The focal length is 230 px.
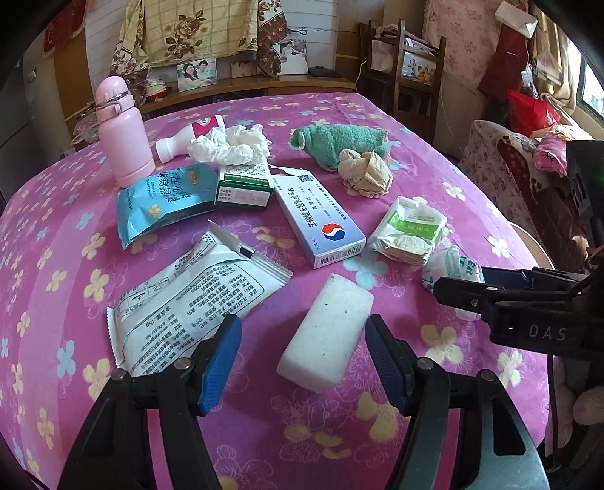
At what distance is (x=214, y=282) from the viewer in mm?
135

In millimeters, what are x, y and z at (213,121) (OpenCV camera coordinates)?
(-128, -201, 278)

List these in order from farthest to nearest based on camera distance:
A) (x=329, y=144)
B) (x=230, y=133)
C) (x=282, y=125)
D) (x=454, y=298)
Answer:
(x=282, y=125) > (x=329, y=144) > (x=230, y=133) > (x=454, y=298)

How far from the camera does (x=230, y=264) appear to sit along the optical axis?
0.487 ft

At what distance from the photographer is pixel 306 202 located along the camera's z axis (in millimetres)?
198

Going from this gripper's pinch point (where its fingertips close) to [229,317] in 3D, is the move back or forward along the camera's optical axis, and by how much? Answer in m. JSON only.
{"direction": "back", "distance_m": 0.020}

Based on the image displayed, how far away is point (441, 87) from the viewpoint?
1006mm

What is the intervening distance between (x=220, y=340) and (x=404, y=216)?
0.607ft

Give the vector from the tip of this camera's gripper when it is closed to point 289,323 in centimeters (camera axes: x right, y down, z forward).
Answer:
(-0.8, 0.8, 1.9)

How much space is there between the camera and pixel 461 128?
1136 millimetres

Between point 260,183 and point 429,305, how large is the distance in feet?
0.573

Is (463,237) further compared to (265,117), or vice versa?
(265,117)

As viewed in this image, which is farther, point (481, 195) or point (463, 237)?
point (481, 195)

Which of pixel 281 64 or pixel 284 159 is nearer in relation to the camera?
pixel 284 159

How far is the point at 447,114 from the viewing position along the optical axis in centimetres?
111.4

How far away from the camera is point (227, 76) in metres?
1.118

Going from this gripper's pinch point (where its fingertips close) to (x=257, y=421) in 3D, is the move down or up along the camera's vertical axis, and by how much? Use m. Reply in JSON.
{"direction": "down", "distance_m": 0.060}

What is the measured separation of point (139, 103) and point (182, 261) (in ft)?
4.582

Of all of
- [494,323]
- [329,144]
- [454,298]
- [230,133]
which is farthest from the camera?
[329,144]

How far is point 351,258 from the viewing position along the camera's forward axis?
18.6 centimetres

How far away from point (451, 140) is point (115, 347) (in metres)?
1.863

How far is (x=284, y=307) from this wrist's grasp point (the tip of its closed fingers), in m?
0.029

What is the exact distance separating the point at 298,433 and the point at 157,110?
152.3cm

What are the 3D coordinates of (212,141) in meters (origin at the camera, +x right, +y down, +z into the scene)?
(-0.081, -0.107, 0.181)

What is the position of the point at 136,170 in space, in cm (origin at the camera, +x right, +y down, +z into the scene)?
(-22.9, -12.4, 24.5)

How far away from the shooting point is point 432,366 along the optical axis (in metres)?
0.070

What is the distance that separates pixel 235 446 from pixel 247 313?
8.5 centimetres
